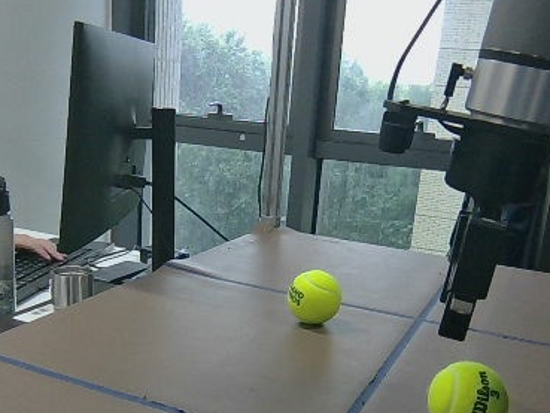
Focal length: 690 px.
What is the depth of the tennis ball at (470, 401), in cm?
57.6
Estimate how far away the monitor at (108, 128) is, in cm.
107.8
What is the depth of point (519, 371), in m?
0.774
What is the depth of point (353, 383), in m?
0.712
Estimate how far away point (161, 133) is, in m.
1.198
